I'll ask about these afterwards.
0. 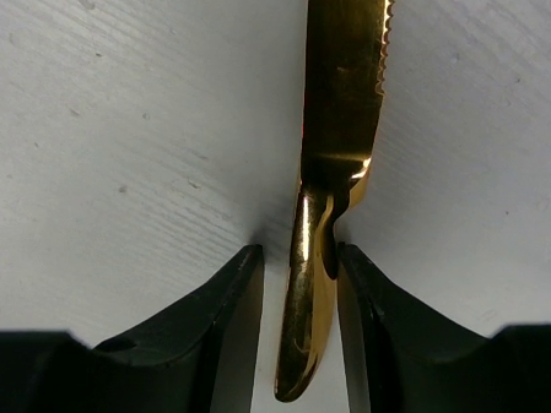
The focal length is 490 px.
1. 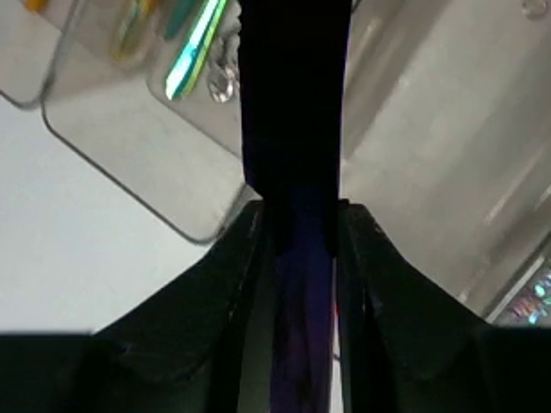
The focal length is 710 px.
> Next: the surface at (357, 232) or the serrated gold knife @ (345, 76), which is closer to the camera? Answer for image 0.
the serrated gold knife @ (345, 76)
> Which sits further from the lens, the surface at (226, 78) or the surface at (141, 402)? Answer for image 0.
The surface at (226, 78) is more distant.
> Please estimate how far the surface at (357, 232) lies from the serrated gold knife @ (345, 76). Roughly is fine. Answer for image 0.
It's about 5 centimeters.
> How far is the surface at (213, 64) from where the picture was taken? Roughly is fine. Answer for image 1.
It's roughly 27 centimeters from the lens.
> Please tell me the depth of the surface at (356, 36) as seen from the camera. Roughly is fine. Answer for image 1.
It's about 25 centimeters away.
